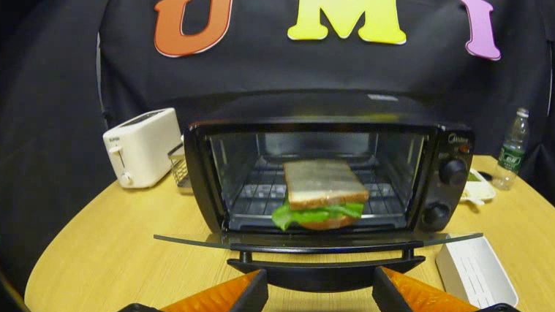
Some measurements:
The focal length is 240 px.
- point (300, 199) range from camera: 0.250 m
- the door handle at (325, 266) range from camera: 0.132 m
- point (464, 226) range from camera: 0.255 m
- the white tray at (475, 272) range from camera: 0.149 m
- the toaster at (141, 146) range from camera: 0.445 m
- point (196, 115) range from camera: 0.675 m
